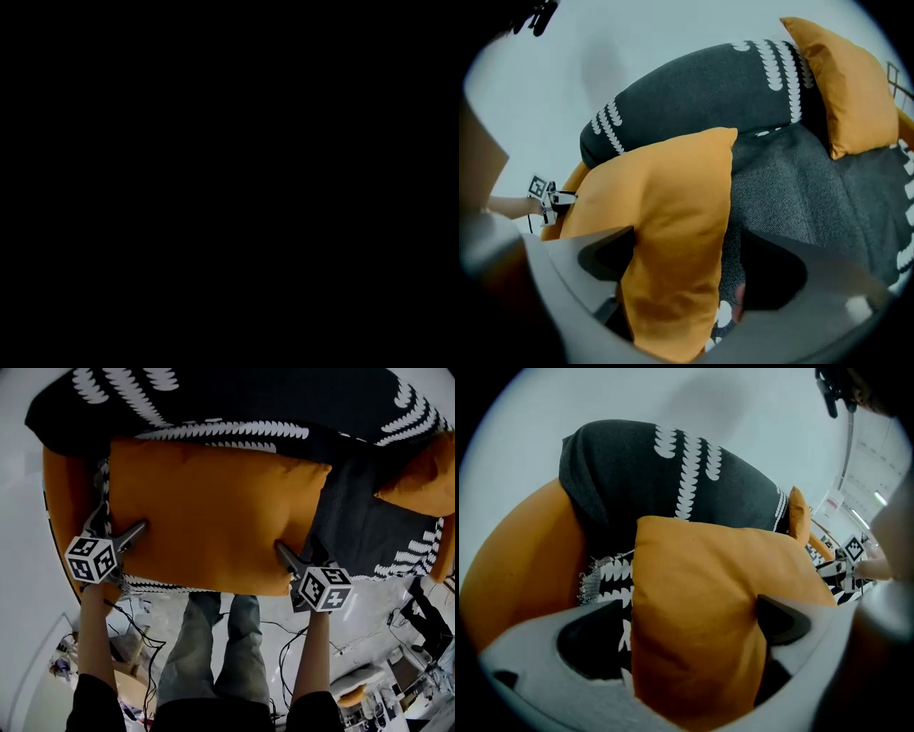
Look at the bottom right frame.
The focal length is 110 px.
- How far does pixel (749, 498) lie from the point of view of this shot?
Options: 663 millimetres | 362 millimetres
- 362 millimetres
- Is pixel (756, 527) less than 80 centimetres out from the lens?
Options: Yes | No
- Yes
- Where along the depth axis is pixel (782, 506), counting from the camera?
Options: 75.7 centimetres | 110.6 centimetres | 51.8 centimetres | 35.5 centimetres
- 51.8 centimetres
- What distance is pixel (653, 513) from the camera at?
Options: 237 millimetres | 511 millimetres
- 237 millimetres
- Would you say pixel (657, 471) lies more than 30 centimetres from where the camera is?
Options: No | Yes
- No
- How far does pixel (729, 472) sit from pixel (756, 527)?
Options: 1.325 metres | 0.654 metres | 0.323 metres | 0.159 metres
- 0.323 metres
